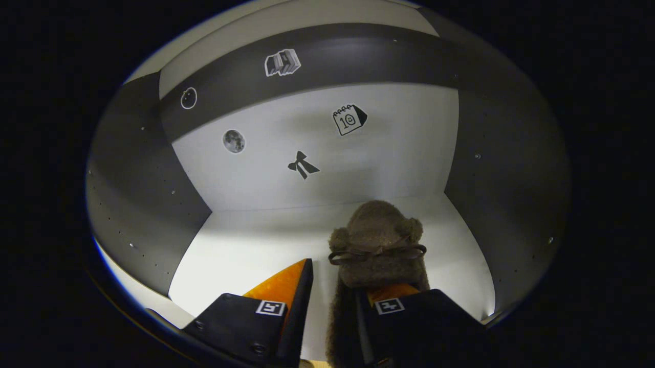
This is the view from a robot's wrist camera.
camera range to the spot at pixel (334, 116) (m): 0.184
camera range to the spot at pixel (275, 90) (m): 0.162
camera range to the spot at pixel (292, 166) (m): 0.233
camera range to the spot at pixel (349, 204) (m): 0.271
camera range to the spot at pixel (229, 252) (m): 0.209
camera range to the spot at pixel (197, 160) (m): 0.225
